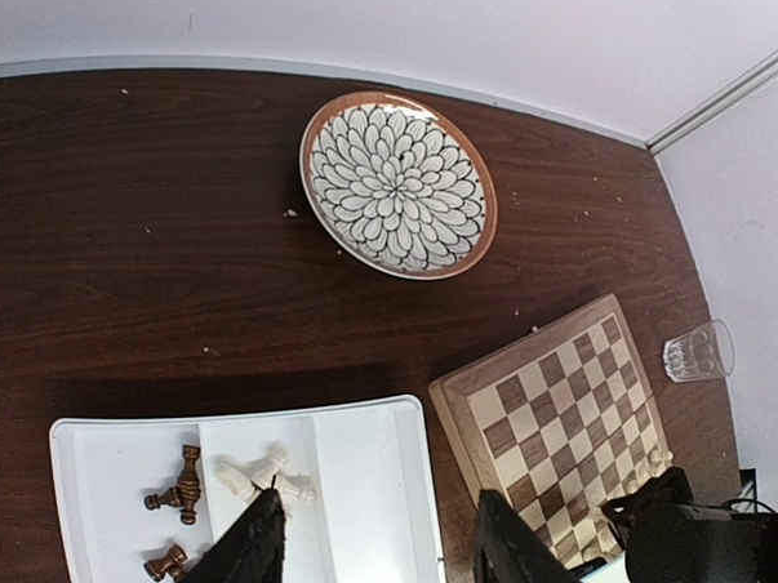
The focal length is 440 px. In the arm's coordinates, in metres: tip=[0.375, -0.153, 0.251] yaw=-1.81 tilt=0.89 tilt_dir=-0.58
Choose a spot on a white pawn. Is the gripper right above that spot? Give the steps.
White pawn: at (278, 459)
Spot straight below the gripper: (259, 469)
Gap right in the image ≈ 0.014 m
Gap up in the image ≈ 0.007 m
Image right, in the arm's axes = (cos(yaw), sin(yaw)) = (cos(-1.81), sin(-1.81)) = (-0.237, -0.972)
Image up, in the arm's axes = (-sin(yaw), cos(yaw)) = (0.972, -0.237)
Move = gap right × image right + gap up × image up = 0.014 × (-0.237, -0.972) + 0.007 × (0.972, -0.237) = (0.003, -0.015) m
Target = tip + move = (0.375, -0.153) + (0.003, -0.015) = (0.378, -0.168) m
Length of the move = √(0.003² + (-0.015)²) = 0.015 m
Lined up (within 0.02 m)? 0.015 < 0.02, so yes
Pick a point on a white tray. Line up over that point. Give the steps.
White tray: at (369, 528)
Spot straight below the gripper: (259, 469)
Gap right in the image ≈ 0.091 m
Gap up in the image ≈ -0.047 m
Image right, in the arm's axes = (cos(yaw), sin(yaw)) = (cos(-1.81), sin(-1.81)) = (-0.237, -0.972)
Image up, in the arm's axes = (-sin(yaw), cos(yaw)) = (0.972, -0.237)
Move = gap right × image right + gap up × image up = 0.091 × (-0.237, -0.972) + (-0.047) × (0.972, -0.237) = (-0.067, -0.077) m
Target = tip + move = (0.375, -0.153) + (-0.067, -0.077) = (0.308, -0.230) m
Length of the move = √((-0.067)² + (-0.077)²) = 0.102 m
Lined up before moving (within 0.02 m)? 0.102 ≥ 0.02, so no
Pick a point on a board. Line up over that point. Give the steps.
Board: at (552, 424)
Spot straight below the gripper: (259, 469)
Gap right in the image ≈ 0.273 m
Gap up in the image ≈ 0.037 m
Image right, in the arm's axes = (cos(yaw), sin(yaw)) = (cos(-1.81), sin(-1.81)) = (-0.237, -0.972)
Image up, in the arm's axes = (-sin(yaw), cos(yaw)) = (0.972, -0.237)
Move = gap right × image right + gap up × image up = 0.273 × (-0.237, -0.972) + 0.037 × (0.972, -0.237) = (-0.029, -0.274) m
Target = tip + move = (0.375, -0.153) + (-0.029, -0.274) = (0.346, -0.427) m
Length of the move = √((-0.029)² + (-0.274)²) = 0.276 m
Lined up before moving (within 0.02 m)? 0.276 ≥ 0.02, so no
